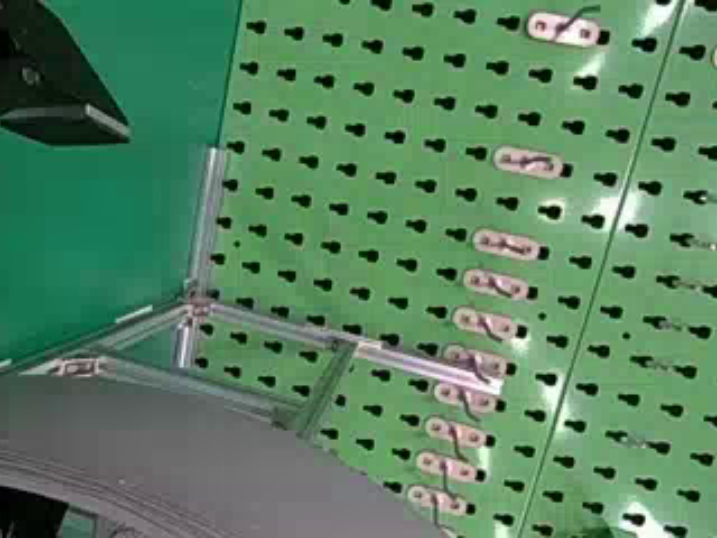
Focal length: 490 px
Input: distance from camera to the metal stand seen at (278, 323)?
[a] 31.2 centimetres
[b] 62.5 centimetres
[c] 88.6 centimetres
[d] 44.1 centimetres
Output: b
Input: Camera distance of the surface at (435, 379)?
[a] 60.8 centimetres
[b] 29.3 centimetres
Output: a
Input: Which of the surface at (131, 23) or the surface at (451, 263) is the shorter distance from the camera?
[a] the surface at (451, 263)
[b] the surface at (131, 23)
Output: b
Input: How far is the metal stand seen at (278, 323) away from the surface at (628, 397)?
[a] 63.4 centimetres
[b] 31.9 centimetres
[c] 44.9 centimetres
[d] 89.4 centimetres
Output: c
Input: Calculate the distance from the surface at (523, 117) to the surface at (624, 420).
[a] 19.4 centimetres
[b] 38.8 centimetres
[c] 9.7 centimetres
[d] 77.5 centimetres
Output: b
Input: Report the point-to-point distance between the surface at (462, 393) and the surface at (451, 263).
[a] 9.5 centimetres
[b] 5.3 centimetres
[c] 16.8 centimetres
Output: c
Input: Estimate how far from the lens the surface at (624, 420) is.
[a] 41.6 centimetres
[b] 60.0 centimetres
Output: b
